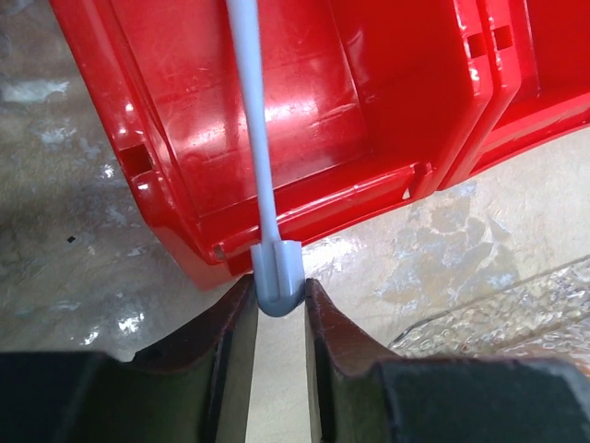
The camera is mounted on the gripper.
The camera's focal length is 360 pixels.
Query: From the camera's viewpoint, is the spot at pixel 544,402 closer in than the spot at pixel 154,285?
Result: yes
Query: distance from camera to the spot at pixel 56,26? Tell me briefly.
Result: Along the camera's viewing axis, the spot at pixel 56,26 is 5.8 inches out.
Query: Depth of the spot at pixel 89,320 from the viewer? Tell me briefly.
Result: From the lens, the spot at pixel 89,320 is about 6.6 inches away.
